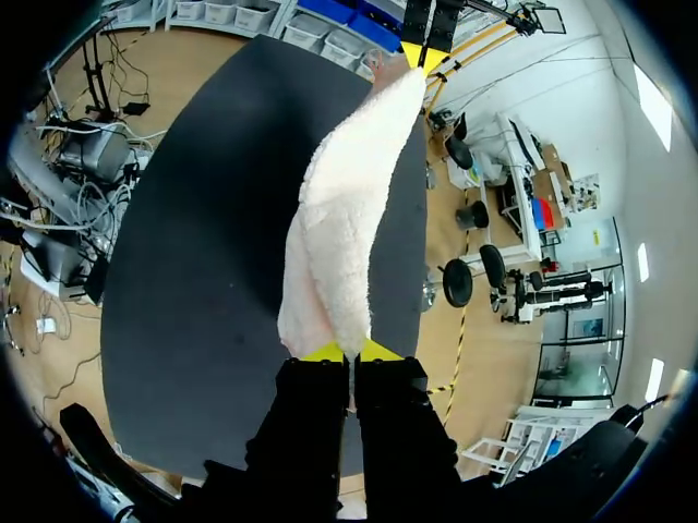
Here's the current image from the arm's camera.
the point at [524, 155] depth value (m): 1.53
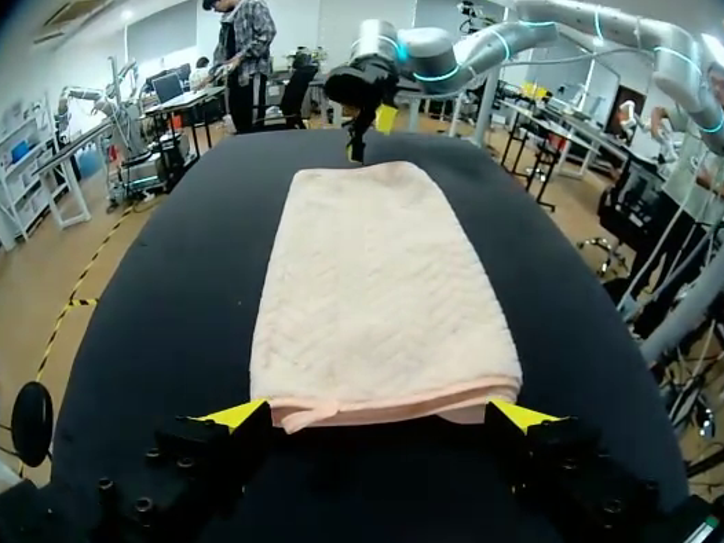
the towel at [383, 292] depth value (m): 0.24
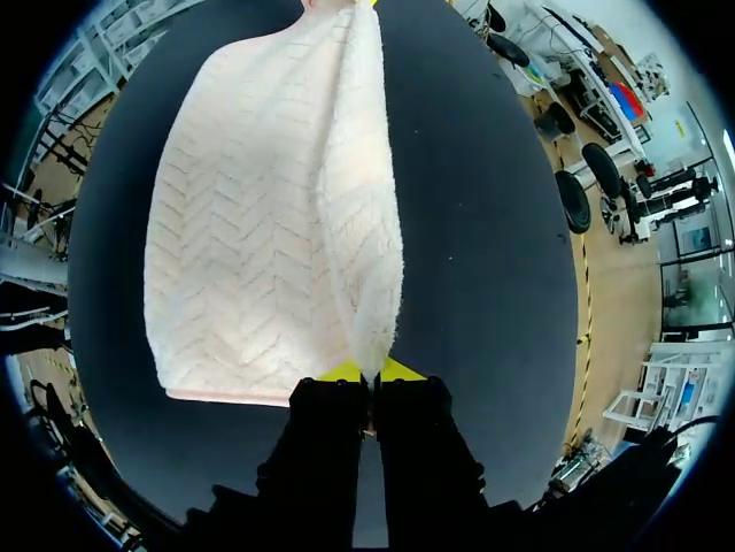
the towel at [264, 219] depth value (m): 0.15
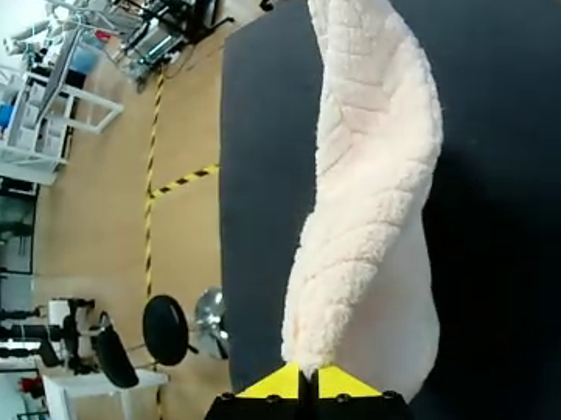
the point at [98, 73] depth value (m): 3.25
